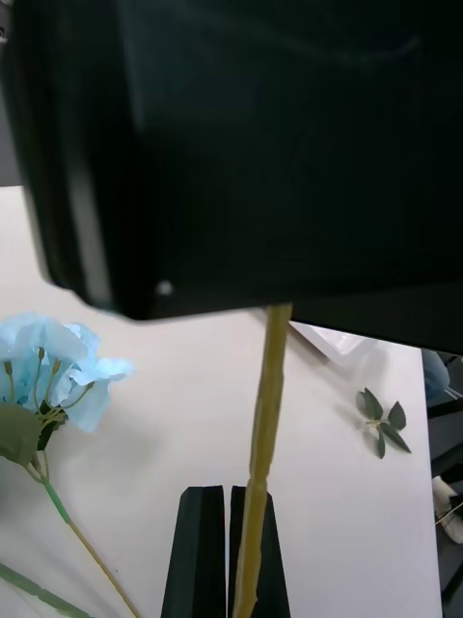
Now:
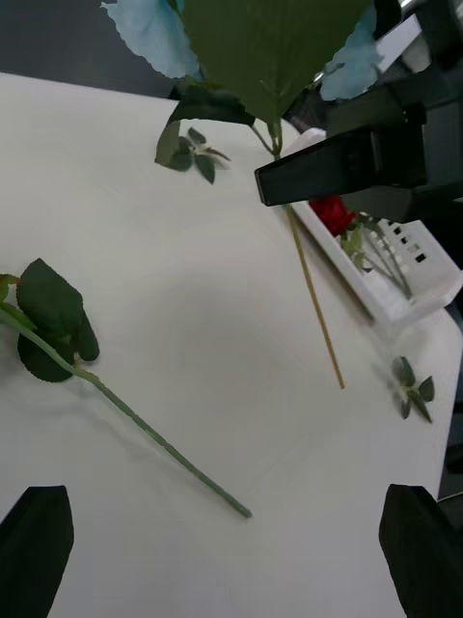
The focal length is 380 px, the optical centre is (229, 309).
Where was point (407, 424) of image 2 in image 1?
[385, 463]
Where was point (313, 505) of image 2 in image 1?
[300, 605]
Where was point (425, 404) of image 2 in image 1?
[399, 433]
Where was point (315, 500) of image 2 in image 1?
[302, 598]
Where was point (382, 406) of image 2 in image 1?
[354, 451]
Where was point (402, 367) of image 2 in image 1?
[367, 400]
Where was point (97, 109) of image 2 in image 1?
out of view
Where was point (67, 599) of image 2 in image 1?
out of view
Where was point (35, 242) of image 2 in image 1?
out of view
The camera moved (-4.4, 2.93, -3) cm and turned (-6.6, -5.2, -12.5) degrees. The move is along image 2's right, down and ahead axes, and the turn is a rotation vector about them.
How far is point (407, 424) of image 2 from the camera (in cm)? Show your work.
In image 1: (385, 463)
Lens distortion: small
Corrected for the turn = (385, 463) rotated by (6.6, 5.2, 12.5) degrees = (386, 452)
Parallax in y = 452 - 424 = 28 px
Pixels from centre = 452 - 309 = 143 px
Depth = (focal length × move down - pixels from centre × move ahead) / parallax = (380 × 2.93 - 143 × (-3)) / 28 = (1113.4 - (-429)) / 28 = 1542.4 / 28 = 55.1 cm
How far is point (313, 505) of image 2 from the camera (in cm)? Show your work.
In image 1: (300, 605)
Lens distortion: too large to triangulate
Depth ≈ 36.2 cm
